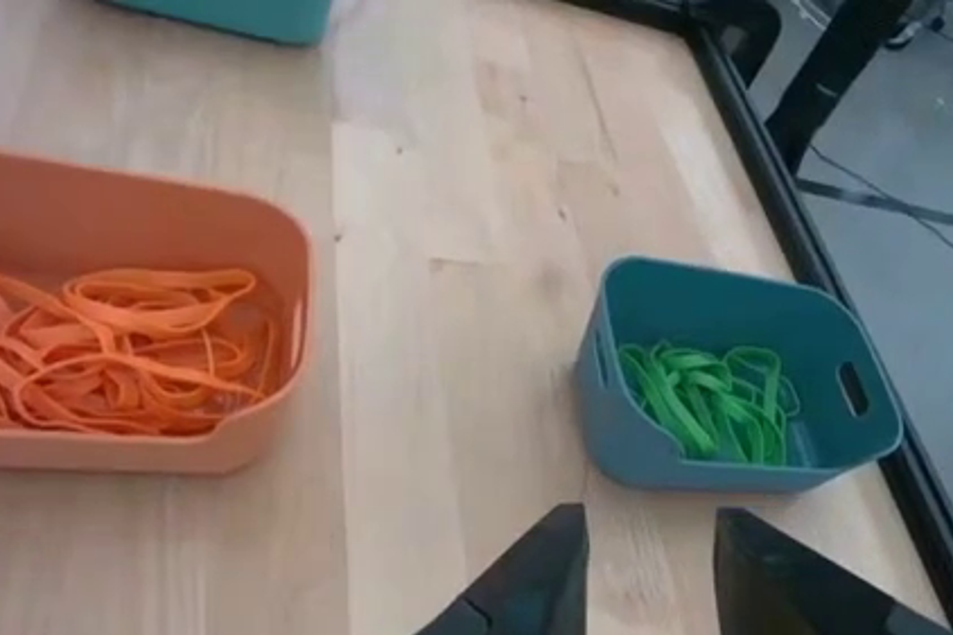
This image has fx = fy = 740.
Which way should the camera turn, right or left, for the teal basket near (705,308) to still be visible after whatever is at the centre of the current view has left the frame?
Right.
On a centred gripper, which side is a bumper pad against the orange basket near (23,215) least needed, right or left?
Right.
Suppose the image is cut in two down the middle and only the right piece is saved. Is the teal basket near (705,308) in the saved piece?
Yes.
